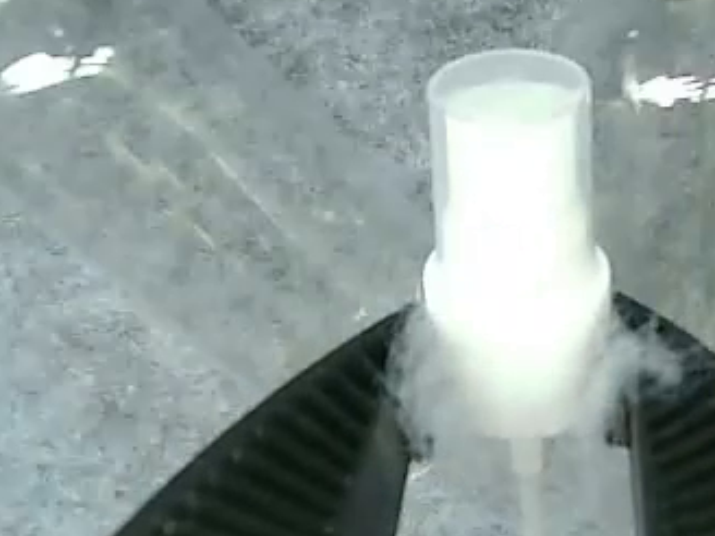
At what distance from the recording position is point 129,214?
189 millimetres

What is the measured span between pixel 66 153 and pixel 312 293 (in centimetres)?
5.1

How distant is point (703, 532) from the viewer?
90mm

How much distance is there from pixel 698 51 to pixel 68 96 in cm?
10.8

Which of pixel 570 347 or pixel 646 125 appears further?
pixel 646 125

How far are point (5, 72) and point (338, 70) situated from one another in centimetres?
5.7

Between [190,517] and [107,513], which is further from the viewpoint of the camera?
[107,513]

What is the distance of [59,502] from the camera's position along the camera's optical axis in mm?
236

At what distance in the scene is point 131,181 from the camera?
18.5 centimetres

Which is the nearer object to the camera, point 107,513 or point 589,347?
point 589,347

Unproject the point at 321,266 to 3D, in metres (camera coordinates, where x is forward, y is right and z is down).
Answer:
(0.190, -0.007, 0.000)

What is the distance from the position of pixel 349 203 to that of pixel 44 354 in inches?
2.93

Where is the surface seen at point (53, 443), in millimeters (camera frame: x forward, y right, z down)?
(226, -64, 37)

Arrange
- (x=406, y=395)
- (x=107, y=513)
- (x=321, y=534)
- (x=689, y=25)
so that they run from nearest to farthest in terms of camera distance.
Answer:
(x=321, y=534) → (x=406, y=395) → (x=689, y=25) → (x=107, y=513)

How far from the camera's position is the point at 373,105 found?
0.554 ft

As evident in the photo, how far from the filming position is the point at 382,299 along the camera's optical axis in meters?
0.19

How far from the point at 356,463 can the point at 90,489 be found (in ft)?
0.46

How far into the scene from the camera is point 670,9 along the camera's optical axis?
0.15 meters

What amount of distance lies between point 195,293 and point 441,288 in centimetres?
9.3

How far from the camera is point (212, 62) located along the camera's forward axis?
16.9cm

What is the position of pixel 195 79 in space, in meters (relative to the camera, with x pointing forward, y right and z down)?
(0.171, -0.028, -0.032)

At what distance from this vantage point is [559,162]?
100 mm

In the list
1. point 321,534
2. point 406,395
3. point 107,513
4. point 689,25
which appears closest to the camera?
point 321,534
